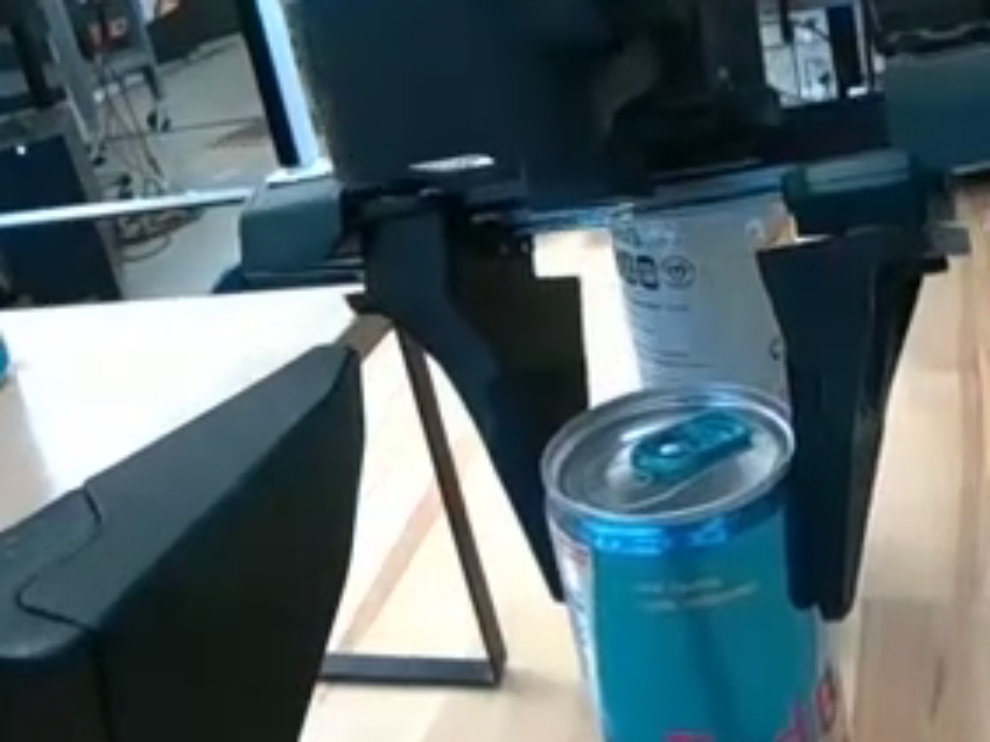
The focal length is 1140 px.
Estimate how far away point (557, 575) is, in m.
0.236
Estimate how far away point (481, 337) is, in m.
0.239
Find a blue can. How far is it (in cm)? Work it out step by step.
Location: (683, 600)
Edge pixels: (576, 632), (790, 596)
Span in pixels = sqrt((790 - 576)**2 + (632 - 596)**2) = 217 px
True span ~ 4.2 cm
Depth = focal length * true span / span in pixels = 1140 * 4.2 / 217 = 22.1 cm
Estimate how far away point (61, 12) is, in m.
4.033
